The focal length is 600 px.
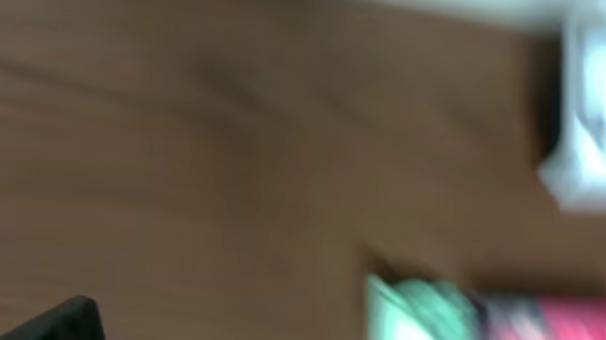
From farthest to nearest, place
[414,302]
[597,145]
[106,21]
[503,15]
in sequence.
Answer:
[503,15]
[106,21]
[597,145]
[414,302]

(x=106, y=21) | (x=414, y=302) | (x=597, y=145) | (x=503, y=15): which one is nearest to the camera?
(x=414, y=302)

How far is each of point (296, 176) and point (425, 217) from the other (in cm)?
10.3

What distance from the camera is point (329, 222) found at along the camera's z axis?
44.0 cm

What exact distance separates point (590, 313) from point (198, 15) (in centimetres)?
35.9

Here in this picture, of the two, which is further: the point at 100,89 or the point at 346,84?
the point at 346,84

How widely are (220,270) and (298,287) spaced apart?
2.11 inches

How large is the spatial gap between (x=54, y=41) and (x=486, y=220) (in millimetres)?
347

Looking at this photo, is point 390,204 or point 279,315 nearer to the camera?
point 279,315

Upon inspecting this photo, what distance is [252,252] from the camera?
0.426 metres

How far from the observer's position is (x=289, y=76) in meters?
0.466

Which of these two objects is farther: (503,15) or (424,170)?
(503,15)

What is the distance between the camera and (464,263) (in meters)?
0.447

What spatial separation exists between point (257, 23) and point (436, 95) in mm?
156

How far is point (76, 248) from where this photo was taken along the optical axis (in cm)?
40.9

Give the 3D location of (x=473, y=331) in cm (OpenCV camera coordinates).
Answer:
(11.4, 10.7, 39.9)

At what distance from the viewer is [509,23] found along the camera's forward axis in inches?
20.30

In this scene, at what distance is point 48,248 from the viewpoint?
407mm

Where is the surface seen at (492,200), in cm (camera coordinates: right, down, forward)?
(15.0, 2.4, 46.6)

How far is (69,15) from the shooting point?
452 mm

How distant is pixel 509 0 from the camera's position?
0.501 m

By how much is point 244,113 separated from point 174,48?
72 mm

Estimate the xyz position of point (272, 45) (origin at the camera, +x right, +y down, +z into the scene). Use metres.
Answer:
(-0.023, -0.098, 0.472)
